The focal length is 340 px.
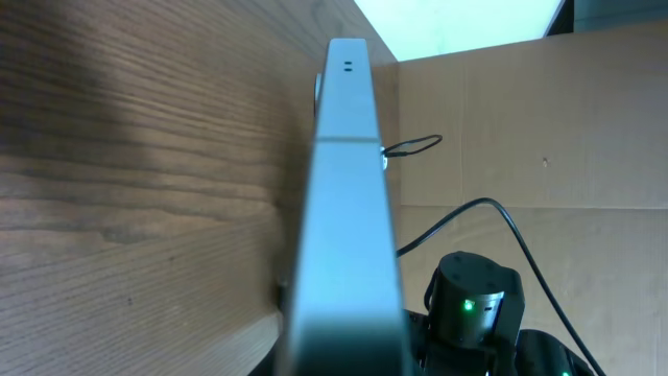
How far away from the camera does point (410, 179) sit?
978mm

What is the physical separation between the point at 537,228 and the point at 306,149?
0.685 metres

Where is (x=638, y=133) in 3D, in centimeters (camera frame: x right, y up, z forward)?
(66.6, 12.2, 74.0)

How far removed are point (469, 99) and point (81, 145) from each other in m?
0.885

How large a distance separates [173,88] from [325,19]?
326 mm

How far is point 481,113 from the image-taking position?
2.887ft

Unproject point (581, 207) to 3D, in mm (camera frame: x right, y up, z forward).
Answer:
(581, -44, 796)

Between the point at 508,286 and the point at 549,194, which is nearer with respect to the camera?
the point at 508,286

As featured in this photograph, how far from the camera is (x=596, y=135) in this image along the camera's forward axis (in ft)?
2.537

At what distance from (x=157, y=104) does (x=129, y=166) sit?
48mm

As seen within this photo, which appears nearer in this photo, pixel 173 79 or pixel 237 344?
pixel 173 79

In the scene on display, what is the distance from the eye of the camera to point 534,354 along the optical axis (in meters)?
0.289

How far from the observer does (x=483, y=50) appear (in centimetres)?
86.7

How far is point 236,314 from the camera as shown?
312mm

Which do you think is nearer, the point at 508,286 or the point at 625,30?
the point at 508,286

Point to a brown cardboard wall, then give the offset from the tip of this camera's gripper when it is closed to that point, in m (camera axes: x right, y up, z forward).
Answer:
(585,125), offset (0.580, 0.180, 0.687)

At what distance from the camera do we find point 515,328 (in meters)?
0.261

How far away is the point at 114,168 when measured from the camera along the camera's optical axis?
20.5 cm
